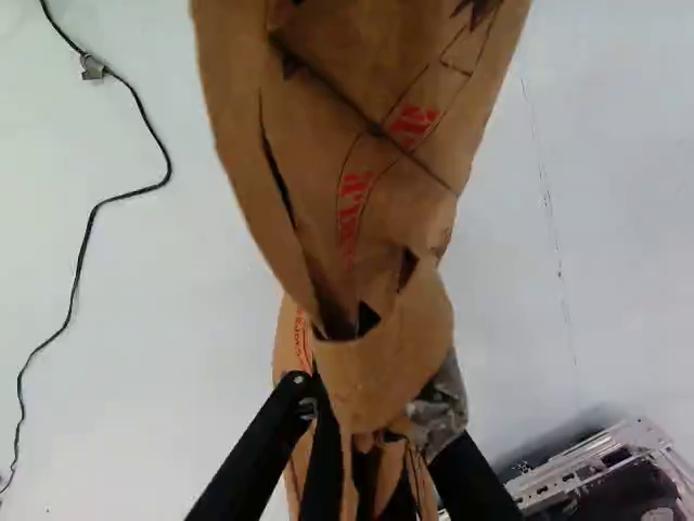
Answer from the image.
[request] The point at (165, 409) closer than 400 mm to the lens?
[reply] nope
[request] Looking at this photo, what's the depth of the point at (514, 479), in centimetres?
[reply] approx. 47.4 cm
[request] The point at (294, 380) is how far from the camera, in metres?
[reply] approx. 0.124 m
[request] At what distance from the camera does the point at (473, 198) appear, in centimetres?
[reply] approx. 38.9 cm
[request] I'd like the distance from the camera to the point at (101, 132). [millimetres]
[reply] approx. 412 mm
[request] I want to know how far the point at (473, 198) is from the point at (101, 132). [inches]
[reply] approx. 23.7 in
